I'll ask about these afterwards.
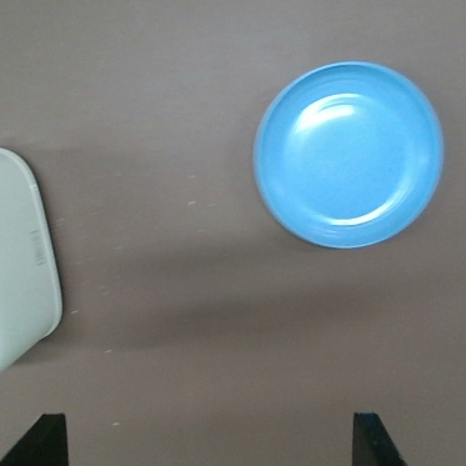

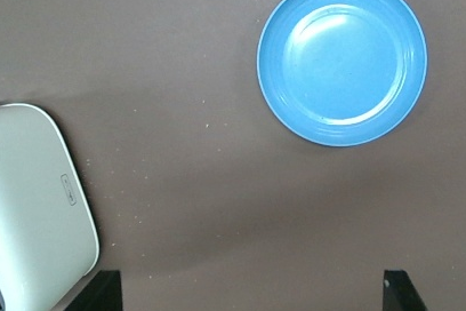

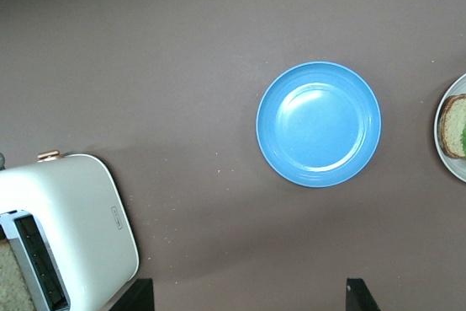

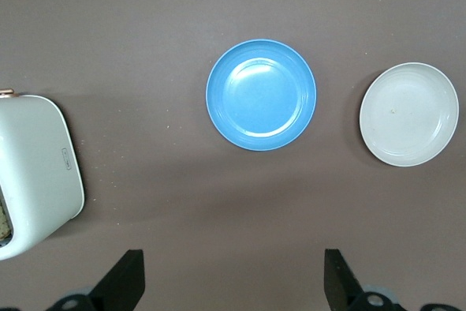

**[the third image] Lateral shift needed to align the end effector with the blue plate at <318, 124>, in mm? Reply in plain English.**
Just about 85 millimeters right.

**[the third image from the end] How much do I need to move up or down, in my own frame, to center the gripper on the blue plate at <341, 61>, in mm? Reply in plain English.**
Should be 89 millimeters up.

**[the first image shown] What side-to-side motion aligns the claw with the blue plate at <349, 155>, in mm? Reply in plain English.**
My estimate is 127 millimeters right.

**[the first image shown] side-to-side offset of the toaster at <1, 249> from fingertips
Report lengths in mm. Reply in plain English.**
221 millimeters left, roughly.

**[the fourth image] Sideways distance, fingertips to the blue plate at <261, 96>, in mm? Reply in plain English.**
It comes to 21 millimeters right.

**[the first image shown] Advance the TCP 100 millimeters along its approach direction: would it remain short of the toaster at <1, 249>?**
Yes

